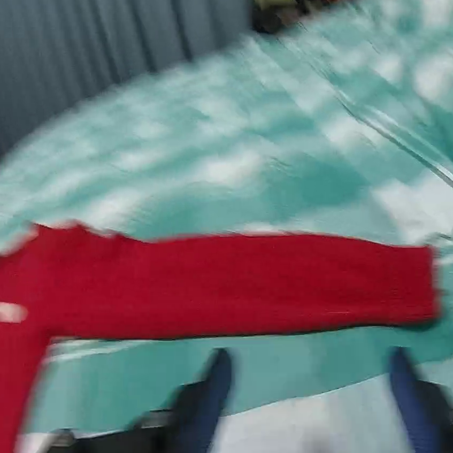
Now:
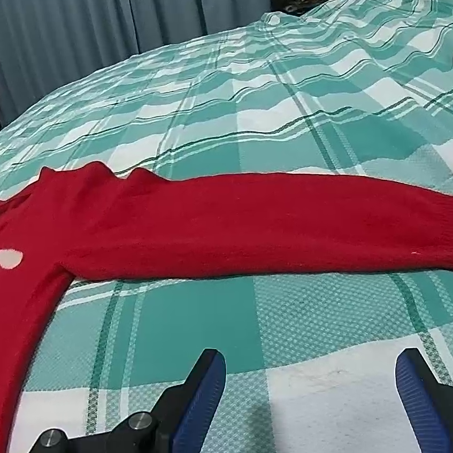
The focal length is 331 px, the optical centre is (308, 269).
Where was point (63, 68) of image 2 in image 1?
[52, 97]
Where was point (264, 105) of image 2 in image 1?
[232, 156]
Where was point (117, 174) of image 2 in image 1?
[97, 231]
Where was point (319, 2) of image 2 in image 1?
[295, 18]
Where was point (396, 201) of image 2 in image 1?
[332, 257]
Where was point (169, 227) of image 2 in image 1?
[138, 290]
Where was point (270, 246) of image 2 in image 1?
[216, 311]
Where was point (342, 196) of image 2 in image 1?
[283, 256]
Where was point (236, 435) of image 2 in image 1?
out of view
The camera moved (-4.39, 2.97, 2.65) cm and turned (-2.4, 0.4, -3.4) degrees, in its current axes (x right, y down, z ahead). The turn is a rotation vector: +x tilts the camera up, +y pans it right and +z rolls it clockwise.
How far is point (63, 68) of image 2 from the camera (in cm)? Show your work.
Same point in image 1: (52, 97)
Lens distortion: too large to triangulate
Depth ~ 150.9 cm
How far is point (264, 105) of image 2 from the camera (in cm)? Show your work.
Same point in image 1: (232, 156)
Lens distortion: too large to triangulate
Depth ~ 37.9 cm
